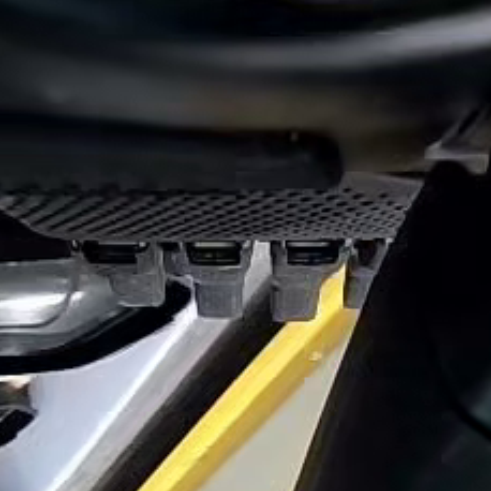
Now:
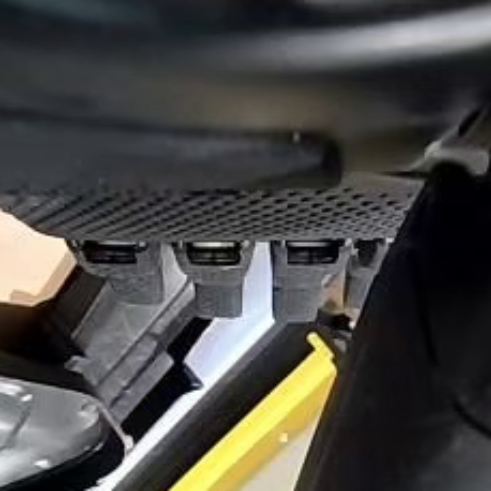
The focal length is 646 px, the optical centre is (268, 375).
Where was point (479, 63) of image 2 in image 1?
on the gripper
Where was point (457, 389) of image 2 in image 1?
on the gripper
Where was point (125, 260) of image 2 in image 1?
on the gripper
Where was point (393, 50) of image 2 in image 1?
on the gripper
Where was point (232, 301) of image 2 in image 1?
on the gripper
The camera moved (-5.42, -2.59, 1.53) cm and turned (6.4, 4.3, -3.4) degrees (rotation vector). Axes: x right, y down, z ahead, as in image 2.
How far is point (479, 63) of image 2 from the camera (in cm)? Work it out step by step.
Same point in image 1: it moves with the camera, so can't triangulate
Depth ≈ 4.6 cm
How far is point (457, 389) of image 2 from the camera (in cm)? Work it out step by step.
Same point in image 1: it moves with the camera, so can't triangulate
Depth ≈ 5.8 cm
